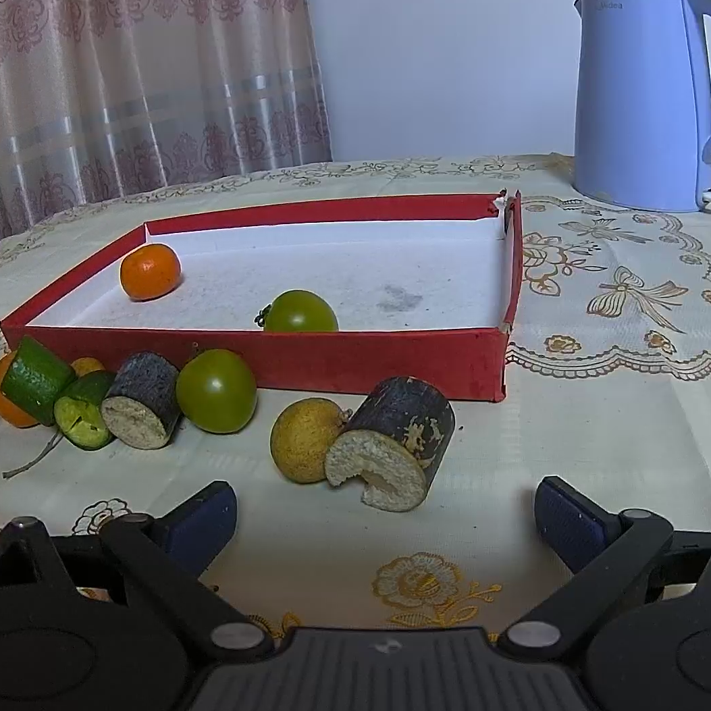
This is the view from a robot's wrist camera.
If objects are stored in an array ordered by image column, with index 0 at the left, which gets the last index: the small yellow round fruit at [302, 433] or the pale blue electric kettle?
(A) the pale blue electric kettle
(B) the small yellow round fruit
(A) the pale blue electric kettle
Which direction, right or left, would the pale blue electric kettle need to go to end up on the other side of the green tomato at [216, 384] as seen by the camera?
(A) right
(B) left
(B) left
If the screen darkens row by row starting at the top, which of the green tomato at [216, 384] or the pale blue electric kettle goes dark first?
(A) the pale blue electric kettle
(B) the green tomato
(A) the pale blue electric kettle
